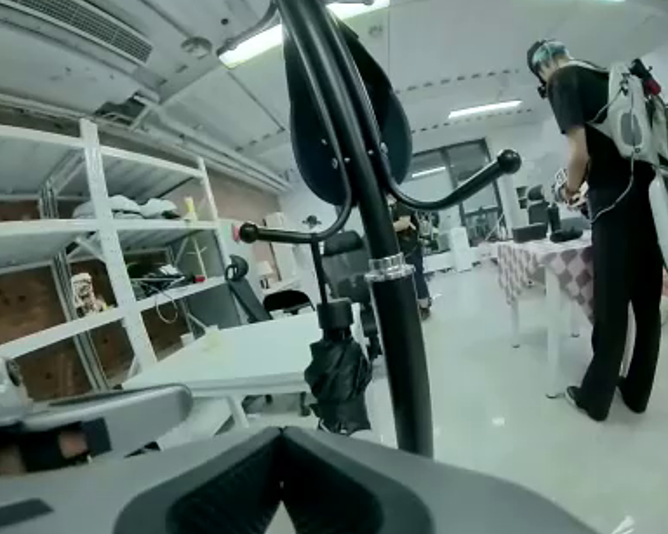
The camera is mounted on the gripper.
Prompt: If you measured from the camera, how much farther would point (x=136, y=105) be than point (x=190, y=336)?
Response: I'd say 0.8 ft.

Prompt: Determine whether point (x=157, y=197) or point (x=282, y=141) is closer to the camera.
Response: It looks like point (x=157, y=197) is nearer.

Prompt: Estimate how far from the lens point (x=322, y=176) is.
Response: It's about 0.9 ft away.

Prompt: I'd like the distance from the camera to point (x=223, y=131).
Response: It's 10.3 ft away.

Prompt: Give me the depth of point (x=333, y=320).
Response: Around 1.0 ft.

